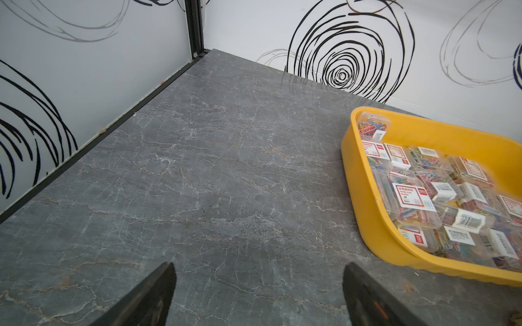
**Question:** fingertips—the yellow box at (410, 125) distance, in centimeters? Return JSON.
**Answer:** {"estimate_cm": 39.3}

